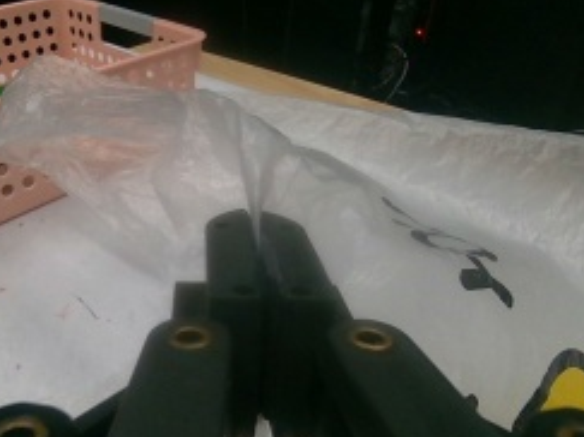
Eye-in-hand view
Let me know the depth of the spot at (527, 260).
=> about 301 mm
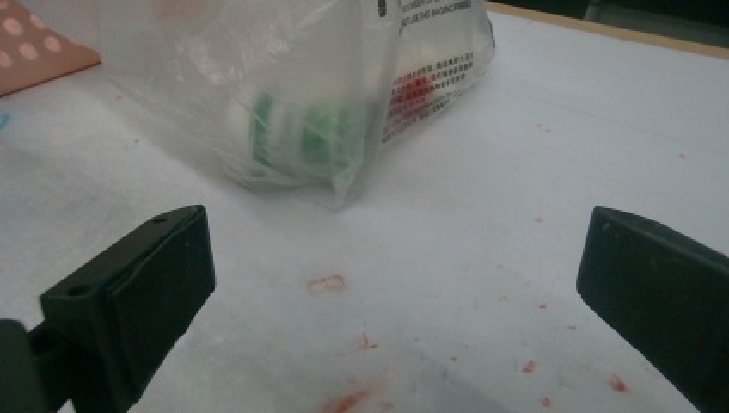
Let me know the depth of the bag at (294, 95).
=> about 147 mm
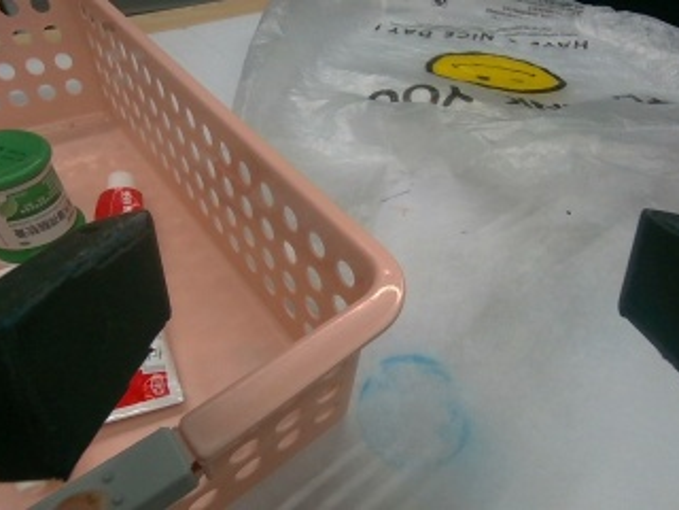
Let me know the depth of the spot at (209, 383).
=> about 189 mm
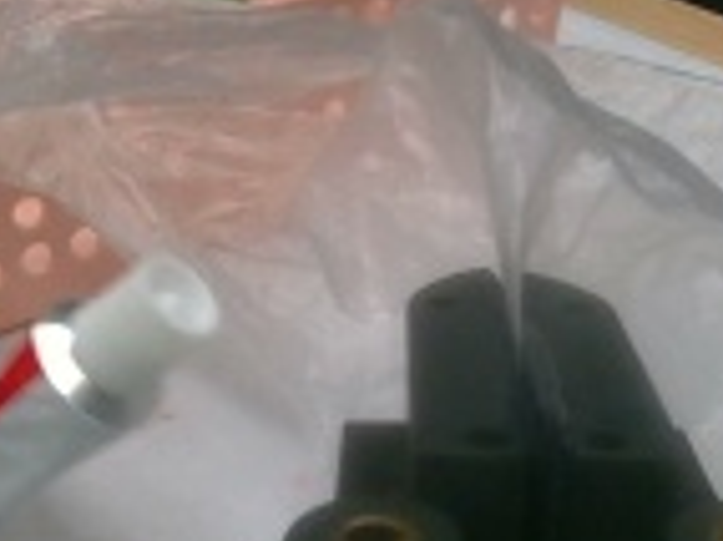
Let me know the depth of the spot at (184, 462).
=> about 278 mm
